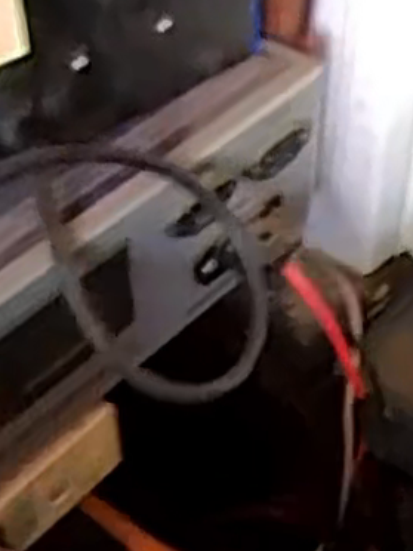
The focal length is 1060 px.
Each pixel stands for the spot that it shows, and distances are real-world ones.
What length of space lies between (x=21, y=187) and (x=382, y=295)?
30.9 centimetres

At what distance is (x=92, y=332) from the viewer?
0.463 m

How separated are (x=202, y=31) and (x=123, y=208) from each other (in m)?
0.096

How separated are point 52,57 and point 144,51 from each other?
0.052 metres

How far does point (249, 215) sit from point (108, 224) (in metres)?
0.102

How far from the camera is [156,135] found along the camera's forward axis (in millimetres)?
497

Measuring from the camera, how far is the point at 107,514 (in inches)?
27.15

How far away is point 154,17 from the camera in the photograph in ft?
1.584

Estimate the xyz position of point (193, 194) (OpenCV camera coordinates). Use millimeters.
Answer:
(-6, -37, 497)

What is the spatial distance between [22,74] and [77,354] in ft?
0.394

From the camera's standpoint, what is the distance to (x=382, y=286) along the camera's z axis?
0.692m

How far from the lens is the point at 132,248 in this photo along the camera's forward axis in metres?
0.501

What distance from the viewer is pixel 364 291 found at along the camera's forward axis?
0.687m

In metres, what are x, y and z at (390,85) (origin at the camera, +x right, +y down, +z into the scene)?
(0.102, -0.106, 0.589)

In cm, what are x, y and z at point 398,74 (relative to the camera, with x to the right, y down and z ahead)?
(10.6, -11.1, 58.6)

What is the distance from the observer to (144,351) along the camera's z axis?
0.541 metres

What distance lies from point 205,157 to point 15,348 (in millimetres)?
128

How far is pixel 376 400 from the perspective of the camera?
616mm
